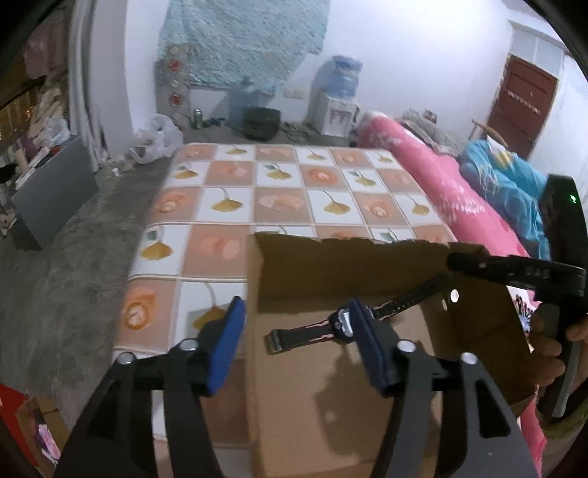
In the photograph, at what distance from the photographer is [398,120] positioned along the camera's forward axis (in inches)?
30.05

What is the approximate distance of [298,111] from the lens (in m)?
1.739

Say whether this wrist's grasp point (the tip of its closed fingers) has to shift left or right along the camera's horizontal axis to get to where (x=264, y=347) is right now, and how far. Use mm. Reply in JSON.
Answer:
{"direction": "left", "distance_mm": 32}

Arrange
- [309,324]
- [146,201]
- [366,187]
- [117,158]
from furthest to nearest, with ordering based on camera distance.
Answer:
[117,158]
[146,201]
[366,187]
[309,324]

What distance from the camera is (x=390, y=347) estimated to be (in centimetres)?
8.4

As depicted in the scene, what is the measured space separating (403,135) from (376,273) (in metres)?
0.641

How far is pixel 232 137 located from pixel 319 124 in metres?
0.746

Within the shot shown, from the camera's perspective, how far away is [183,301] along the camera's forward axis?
24.8cm

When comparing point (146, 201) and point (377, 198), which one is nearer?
point (377, 198)

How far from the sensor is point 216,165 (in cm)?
44.5

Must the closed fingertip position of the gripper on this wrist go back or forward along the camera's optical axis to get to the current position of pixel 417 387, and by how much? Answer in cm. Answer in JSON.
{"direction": "back", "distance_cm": 7.2}

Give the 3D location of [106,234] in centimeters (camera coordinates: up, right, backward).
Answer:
(6.9, -92.6, -83.4)

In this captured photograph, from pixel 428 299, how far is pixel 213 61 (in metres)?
2.039

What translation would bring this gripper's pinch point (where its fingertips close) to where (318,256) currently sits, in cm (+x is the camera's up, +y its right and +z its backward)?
(2.7, 2.3, -8.3)

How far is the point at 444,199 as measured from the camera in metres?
0.465

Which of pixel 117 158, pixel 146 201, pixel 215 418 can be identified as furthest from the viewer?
pixel 117 158

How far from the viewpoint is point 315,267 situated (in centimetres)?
22.6

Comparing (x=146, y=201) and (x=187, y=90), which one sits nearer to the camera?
(x=146, y=201)

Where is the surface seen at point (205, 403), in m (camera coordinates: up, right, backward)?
(-0.159, -0.091, -0.180)

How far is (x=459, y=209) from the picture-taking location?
1.430ft

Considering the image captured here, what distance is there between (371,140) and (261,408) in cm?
85.3

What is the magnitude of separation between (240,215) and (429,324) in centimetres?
33.8

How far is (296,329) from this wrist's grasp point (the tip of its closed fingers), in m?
0.127

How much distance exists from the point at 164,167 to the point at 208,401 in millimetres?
1442

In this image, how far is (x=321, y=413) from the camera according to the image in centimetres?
19.1

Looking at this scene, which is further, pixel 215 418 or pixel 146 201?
pixel 146 201

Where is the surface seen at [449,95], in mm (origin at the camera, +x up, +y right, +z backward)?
(1581, 1602, -1515)
